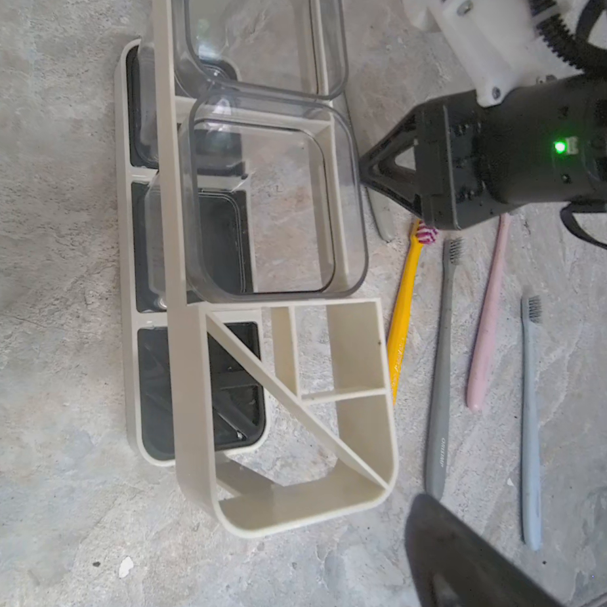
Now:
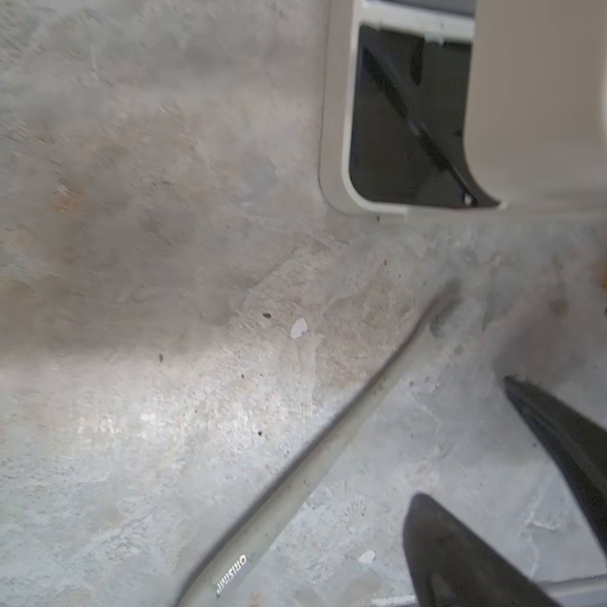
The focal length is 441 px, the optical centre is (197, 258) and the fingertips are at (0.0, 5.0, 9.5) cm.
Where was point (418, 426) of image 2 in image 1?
out of view
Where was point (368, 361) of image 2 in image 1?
[188, 578]
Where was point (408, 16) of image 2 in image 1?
[169, 317]
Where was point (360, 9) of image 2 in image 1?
[136, 319]
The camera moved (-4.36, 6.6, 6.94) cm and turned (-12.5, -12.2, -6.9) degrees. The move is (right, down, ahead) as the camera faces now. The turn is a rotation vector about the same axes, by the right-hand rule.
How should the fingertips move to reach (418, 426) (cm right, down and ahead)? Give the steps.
Match in image 1: out of view, so can't triangulate
Depth by eye ≈ 20.6 cm
Right of the camera ≈ 10.4 cm
Down from the camera ≈ 7.3 cm
From the fingertips = (right, down, depth) − fingertips = (10.4, 7.3, 20.6) − (0.0, 5.0, 9.5) = (10.4, 2.3, 11.1) cm
Is that point where the fingertips would close? no
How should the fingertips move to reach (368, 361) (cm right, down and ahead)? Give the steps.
Match in image 1: (188, 578)
Lens distortion: small
With the camera's turn undone = (188, 578) rotated by (12.5, 12.2, 6.9) degrees = (249, 454)
Shift in x = 249 − 368 = -119 px
Pixels from centre = 249 − 197 = 52 px
Depth = (focal length × move right − pixels from centre × move ahead) ÷ shift = (441 × (-4.36) − 52 × 6.94) ÷ (-119) = (-1922.76 − 360.88) ÷ (-119) = -2283.64 ÷ (-119) = 19.2 cm
Right of the camera ≈ 7.5 cm
Down from the camera ≈ 4.2 cm
From the fingertips = (right, down, depth) − fingertips = (7.5, 4.2, 19.2) − (0.0, 5.0, 9.5) = (7.5, -0.8, 9.7) cm
Is that point where the fingertips would close? no
